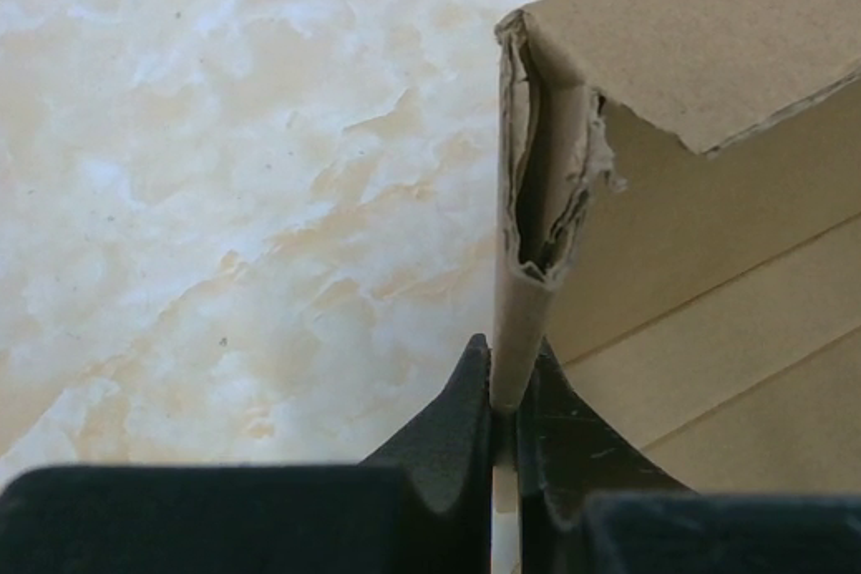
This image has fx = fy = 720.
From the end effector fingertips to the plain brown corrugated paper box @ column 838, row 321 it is 12 centimeters.
